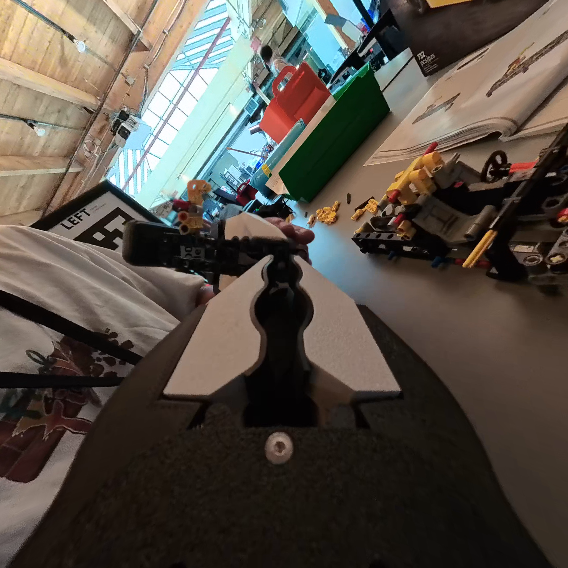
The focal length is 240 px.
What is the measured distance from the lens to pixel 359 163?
0.47m

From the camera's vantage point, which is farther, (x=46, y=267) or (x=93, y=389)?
(x=46, y=267)

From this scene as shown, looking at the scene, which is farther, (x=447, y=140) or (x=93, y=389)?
(x=447, y=140)

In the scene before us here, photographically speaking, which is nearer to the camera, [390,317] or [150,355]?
[150,355]

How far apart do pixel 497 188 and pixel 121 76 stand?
19.362 feet

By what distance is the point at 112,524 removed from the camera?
4.0cm

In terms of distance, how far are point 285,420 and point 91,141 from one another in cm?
600.2

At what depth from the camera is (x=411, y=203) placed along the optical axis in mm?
179

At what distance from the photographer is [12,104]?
2.98 m

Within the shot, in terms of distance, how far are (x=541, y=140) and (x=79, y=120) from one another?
599.8 cm

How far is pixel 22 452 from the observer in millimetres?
186

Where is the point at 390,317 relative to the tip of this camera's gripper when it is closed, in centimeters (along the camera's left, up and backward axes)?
(-8.8, -4.2, -4.3)

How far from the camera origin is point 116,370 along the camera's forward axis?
26.7 cm

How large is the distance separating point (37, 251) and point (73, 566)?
0.41 meters

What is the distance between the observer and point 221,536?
0.04 metres

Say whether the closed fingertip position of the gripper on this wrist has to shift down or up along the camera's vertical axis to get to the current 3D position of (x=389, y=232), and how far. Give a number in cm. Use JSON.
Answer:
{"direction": "up", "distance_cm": 3.5}

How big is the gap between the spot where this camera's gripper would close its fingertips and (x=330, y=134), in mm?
488

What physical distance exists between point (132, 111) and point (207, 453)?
584.2 cm

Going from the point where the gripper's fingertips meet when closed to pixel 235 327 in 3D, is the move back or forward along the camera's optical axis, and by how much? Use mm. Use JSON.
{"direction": "back", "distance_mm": 67}

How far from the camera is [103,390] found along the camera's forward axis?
0.808 ft

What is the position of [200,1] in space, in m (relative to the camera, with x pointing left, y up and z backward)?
(1.333, 4.501, -3.802)

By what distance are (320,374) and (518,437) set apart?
0.350 ft

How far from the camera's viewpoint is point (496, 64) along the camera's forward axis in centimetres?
28.8

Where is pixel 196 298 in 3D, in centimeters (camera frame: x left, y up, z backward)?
(16.4, -2.6, -44.8)

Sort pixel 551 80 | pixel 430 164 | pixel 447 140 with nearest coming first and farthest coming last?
1. pixel 430 164
2. pixel 551 80
3. pixel 447 140

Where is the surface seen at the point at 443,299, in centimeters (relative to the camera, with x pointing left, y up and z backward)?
(-11.3, -1.1, -16.9)

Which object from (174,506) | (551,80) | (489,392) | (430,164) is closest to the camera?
(174,506)
